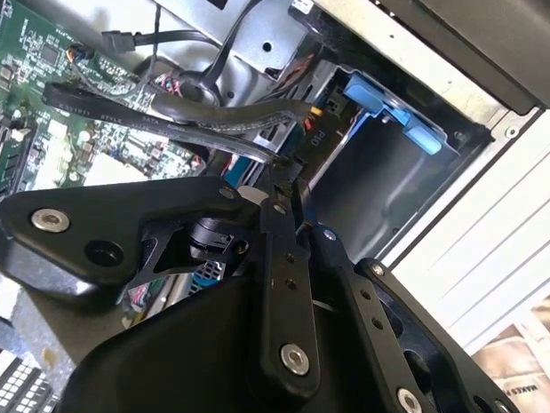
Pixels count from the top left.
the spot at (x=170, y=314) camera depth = 6.9 cm
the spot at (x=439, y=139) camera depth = 14.6 cm
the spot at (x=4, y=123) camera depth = 26.7 cm
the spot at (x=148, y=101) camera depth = 27.6 cm
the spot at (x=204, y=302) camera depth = 7.6 cm
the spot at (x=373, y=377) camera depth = 6.6 cm
